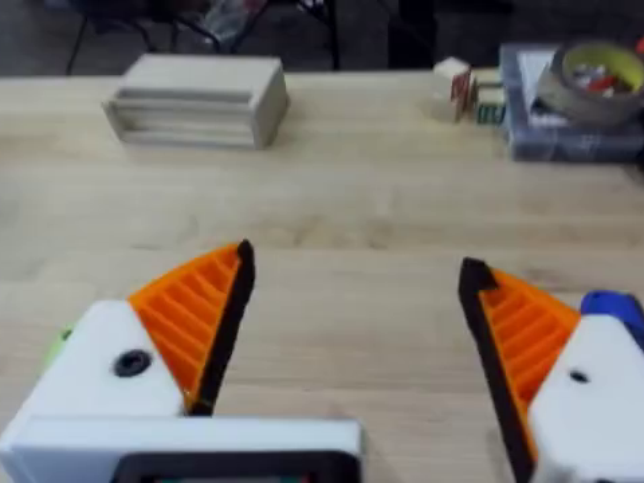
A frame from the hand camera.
> quick q: the surface at (420, 134) under 300 millimetres from the cam?
(a) Yes (b) No
b
> If I drew a straight line from the surface at (295, 82) to the surface at (616, 188), how long would it be?
(a) 410 millimetres (b) 1033 millimetres (c) 651 millimetres (d) 259 millimetres
a
> How far off is the surface at (460, 207) from the surface at (330, 234)?
(a) 347 millimetres (b) 214 millimetres (c) 132 millimetres
c
> The surface at (342, 289) to the surface at (263, 156), how far?
(a) 209 millimetres (b) 512 millimetres (c) 327 millimetres (d) 134 millimetres
a
> What's the range from the camera to the surface at (263, 156)?
(a) 561 millimetres (b) 1045 millimetres
a
> Which of the surface at (342, 289) or the surface at (295, 82) is the shorter distance from the camera?
(a) the surface at (342, 289) (b) the surface at (295, 82)
a
> Is the surface at (616, 188) nearer than 800 millimetres to the camera or not?
(a) Yes (b) No
a
